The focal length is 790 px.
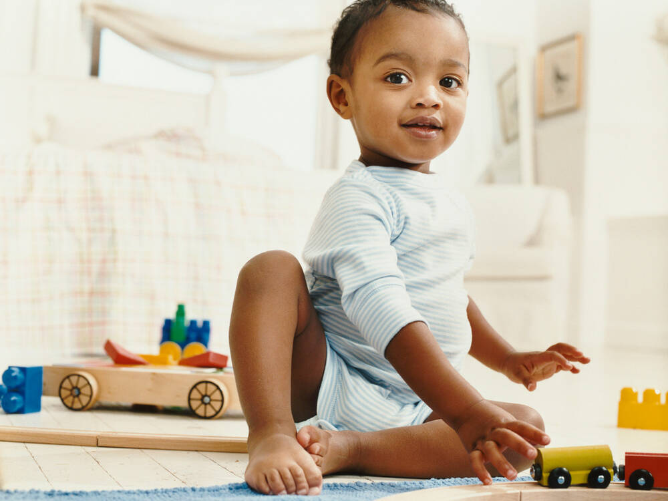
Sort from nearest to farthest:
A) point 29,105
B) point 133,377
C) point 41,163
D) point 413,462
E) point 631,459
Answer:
1. point 631,459
2. point 413,462
3. point 133,377
4. point 41,163
5. point 29,105

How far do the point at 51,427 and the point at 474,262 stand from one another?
88.2 inches

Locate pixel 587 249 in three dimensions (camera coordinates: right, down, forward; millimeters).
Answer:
(1179, -5, 3652)

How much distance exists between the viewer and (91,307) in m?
1.98

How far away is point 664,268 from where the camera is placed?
10.9 ft

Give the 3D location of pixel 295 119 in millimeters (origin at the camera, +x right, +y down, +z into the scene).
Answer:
(-192, -653, 3928)

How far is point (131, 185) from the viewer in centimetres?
207

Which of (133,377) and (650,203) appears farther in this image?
(650,203)

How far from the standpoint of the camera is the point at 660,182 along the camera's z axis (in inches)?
148

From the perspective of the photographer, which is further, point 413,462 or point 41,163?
point 41,163

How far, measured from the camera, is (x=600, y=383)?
187cm

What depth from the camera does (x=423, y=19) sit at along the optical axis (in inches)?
32.1

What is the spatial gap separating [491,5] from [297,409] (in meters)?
3.63

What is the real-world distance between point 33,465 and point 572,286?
328 centimetres

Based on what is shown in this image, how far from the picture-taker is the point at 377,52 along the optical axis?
824mm

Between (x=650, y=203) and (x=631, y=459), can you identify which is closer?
(x=631, y=459)

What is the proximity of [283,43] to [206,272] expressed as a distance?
6.17ft

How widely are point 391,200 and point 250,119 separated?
10.3 feet

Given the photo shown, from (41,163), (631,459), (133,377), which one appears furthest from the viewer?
(41,163)

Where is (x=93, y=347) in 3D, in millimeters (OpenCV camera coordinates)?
(-607, 245, 1980)

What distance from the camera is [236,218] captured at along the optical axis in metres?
2.15

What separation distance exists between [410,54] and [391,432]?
0.38 metres

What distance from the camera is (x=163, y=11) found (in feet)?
12.3
